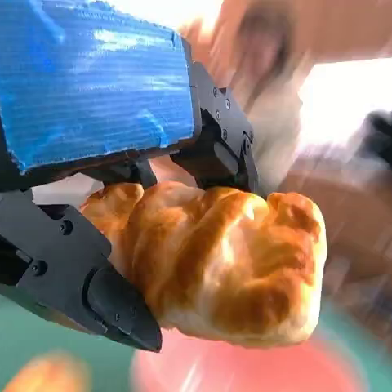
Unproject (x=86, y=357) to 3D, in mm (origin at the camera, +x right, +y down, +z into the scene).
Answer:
(-142, 208, 408)

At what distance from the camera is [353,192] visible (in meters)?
1.87

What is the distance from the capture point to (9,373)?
363mm

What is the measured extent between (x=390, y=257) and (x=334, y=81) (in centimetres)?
109.8

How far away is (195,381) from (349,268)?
5.766 feet

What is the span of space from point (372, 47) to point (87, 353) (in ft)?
6.72

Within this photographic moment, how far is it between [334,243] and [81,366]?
6.070 feet

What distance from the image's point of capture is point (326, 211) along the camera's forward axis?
201.3 cm

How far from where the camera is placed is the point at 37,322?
1.522 ft

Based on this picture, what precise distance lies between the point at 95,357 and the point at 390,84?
75.88 inches

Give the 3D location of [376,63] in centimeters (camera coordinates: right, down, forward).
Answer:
(99.9, -73.6, 177.0)

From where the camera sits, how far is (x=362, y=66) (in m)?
1.83

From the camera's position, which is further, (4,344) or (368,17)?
(368,17)

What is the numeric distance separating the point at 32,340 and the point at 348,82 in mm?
2063

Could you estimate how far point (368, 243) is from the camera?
177.2 cm

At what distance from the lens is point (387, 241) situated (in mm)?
1679

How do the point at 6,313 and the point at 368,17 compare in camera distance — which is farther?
the point at 368,17

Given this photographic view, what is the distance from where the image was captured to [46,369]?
376 millimetres

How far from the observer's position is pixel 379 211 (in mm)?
1729

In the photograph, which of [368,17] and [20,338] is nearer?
[20,338]

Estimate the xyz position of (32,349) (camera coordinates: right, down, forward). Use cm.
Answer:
(-21.0, 19.8, 40.6)
